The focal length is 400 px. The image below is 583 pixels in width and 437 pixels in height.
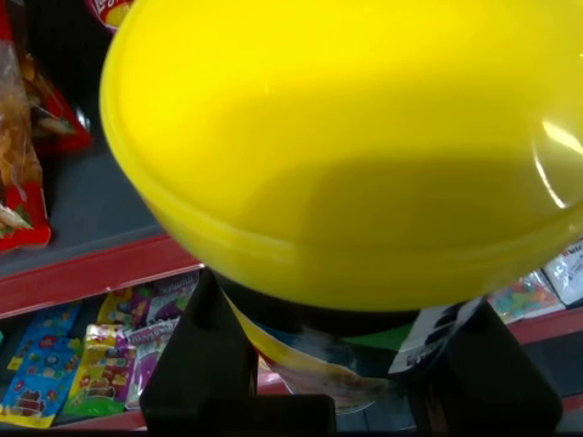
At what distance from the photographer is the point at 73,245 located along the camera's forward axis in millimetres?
351

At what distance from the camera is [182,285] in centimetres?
79.5

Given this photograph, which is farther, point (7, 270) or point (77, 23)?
point (77, 23)

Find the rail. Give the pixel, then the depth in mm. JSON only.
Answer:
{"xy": [29, 285], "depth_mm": 358}

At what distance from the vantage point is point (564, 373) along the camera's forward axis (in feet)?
2.928

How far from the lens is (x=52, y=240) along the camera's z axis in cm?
36.4

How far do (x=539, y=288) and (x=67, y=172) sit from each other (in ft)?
2.252

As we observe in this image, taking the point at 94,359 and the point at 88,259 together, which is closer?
the point at 88,259

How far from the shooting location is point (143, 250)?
13.26 inches

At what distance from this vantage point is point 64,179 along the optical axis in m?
0.427

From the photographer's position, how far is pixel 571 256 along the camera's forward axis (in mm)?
621

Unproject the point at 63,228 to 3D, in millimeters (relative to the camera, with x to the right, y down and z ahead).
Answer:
(-212, 10, 370)

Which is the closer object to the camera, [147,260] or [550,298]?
[147,260]

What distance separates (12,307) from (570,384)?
1.076 metres

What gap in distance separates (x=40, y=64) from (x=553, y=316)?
0.793 meters

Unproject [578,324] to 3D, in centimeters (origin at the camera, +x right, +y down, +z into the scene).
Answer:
(46.1, 17.1, 61.6)

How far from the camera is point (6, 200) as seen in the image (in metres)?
0.364

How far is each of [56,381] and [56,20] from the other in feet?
2.042
